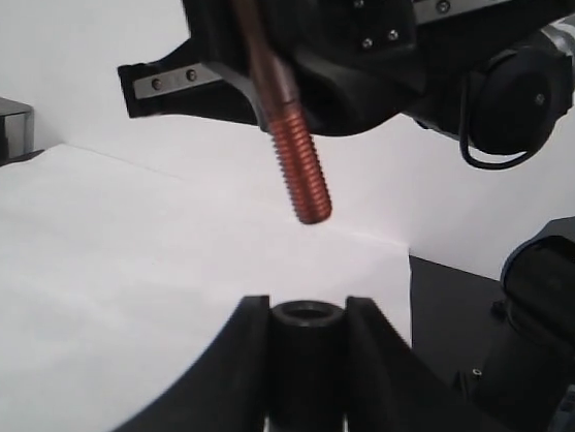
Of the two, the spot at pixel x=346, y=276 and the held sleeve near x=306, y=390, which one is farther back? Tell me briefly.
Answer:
The spot at pixel x=346, y=276, I'd say.
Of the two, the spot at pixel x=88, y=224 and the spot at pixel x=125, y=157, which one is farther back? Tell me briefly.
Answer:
The spot at pixel x=125, y=157, I'd say.
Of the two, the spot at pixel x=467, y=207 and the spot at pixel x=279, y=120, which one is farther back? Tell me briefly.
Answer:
The spot at pixel x=467, y=207, I'd say.
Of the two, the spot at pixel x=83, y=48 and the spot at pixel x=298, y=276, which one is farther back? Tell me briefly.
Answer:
The spot at pixel x=83, y=48, I'd say.
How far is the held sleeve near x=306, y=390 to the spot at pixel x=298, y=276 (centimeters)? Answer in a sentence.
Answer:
My estimate is 50.3 centimeters.
